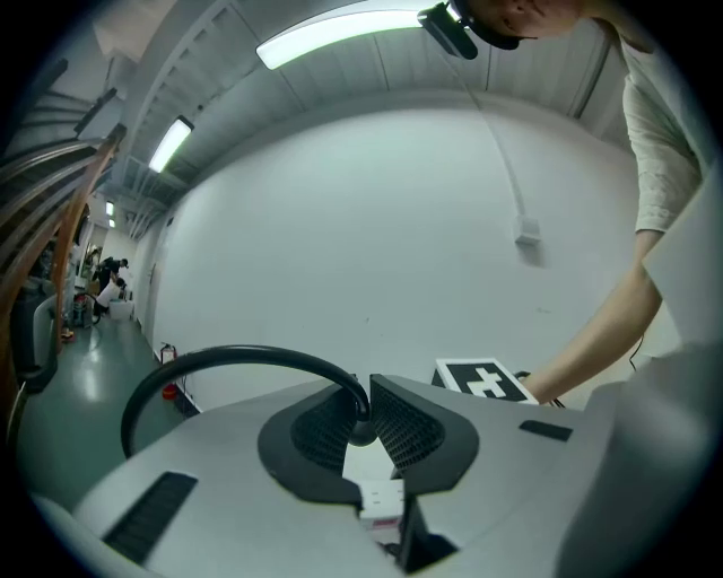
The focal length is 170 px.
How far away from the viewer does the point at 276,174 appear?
87.2 cm

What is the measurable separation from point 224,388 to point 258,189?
1.22 meters

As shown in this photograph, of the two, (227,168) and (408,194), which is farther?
(227,168)

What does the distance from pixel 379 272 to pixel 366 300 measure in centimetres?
10.6

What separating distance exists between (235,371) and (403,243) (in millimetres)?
991

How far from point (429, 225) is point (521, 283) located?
36.8 cm

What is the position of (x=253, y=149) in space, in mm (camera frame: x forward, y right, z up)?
(1084, -949, 1232)

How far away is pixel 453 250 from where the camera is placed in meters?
0.52

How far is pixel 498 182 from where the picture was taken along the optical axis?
1.630 ft

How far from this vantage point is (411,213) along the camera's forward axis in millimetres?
580

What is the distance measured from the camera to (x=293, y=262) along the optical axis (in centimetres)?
69.9

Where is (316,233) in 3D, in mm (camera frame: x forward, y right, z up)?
(687, -192, 242)

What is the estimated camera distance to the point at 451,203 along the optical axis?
543 millimetres

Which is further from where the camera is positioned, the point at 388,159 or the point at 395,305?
the point at 388,159

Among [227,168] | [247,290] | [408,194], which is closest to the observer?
[408,194]

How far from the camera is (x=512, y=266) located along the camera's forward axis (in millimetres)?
451

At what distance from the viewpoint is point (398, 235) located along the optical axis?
58.2 centimetres

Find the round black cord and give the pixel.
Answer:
[225, 355]
